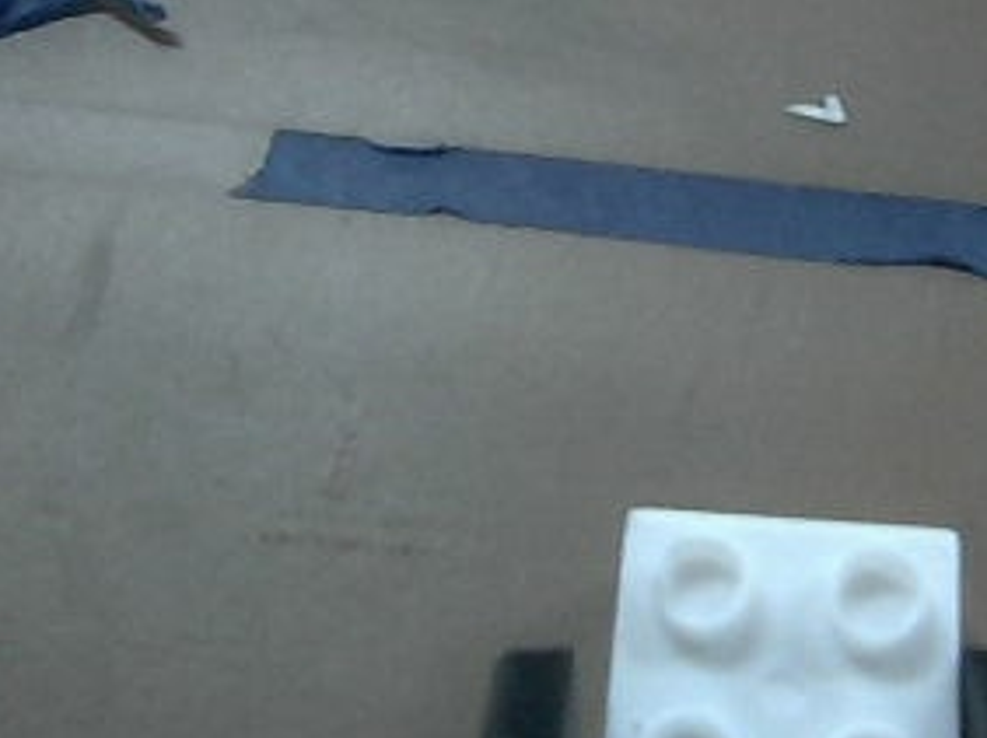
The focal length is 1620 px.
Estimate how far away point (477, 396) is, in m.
0.184
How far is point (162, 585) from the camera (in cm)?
17.3
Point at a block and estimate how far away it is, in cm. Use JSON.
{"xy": [782, 690], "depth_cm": 14.1}
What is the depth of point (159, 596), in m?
0.173
